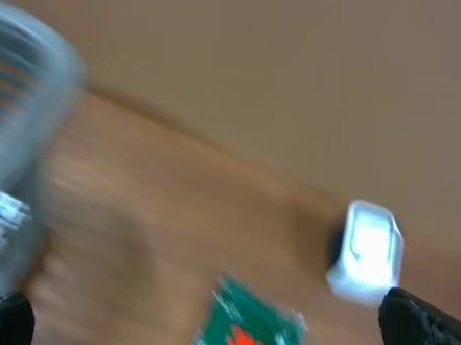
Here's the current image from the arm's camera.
From the gripper's perspective, how far above or below its aim is the green packet at (251, 338)? Report lengths in mm.
Answer: down: 312 millimetres
how far is the green packet at (251, 338) off the gripper centerline, left or right? Report lengths in mm.
Answer: right: 58 millimetres
Does the TCP fall short of the green packet at (251, 338) after 100 millimetres along its heading?
Answer: yes
